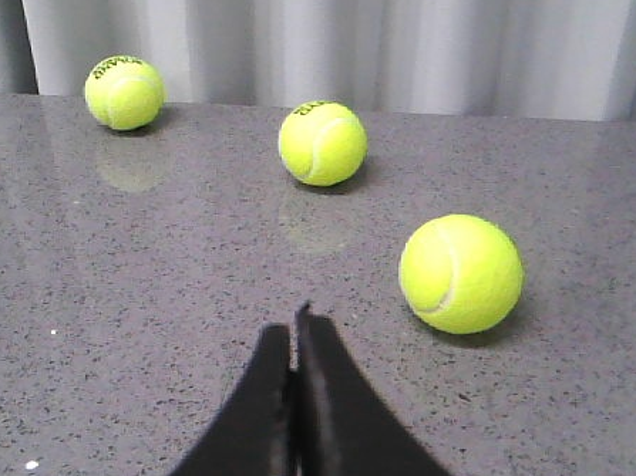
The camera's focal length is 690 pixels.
(1) Which would the camera see as farther away: pixel (x=352, y=139) or pixel (x=168, y=452)?
Solution: pixel (x=352, y=139)
(2) How far is pixel (x=211, y=41) from where the picture was taken? Use centimetres. Digits only.
Solution: 66.3
(3) Please tell me the depth of pixel (x=208, y=127) as seen from the camera. Use centimetres. Digits only.
Solution: 64.7
(4) Estimate depth: pixel (x=245, y=439). Use centimetres. Digits only.
Solution: 8.1
(5) depth from camera for pixel (x=409, y=249)
Use centimetres. Digits only.
Solution: 39.9
